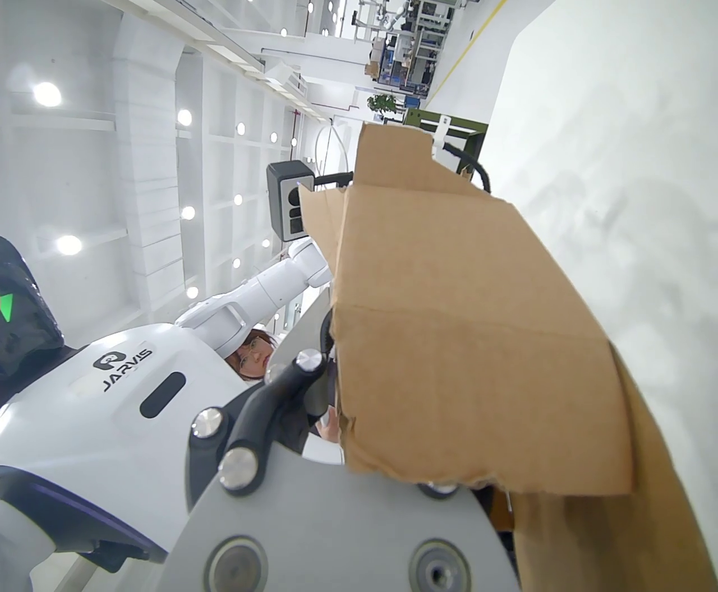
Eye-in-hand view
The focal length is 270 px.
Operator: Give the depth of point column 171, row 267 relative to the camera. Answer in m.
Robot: Roughly 4.56 m
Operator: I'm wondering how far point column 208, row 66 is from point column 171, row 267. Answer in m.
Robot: Roughly 3.61 m
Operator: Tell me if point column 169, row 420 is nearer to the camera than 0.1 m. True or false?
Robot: False
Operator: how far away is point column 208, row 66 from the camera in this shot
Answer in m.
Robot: Roughly 4.45 m
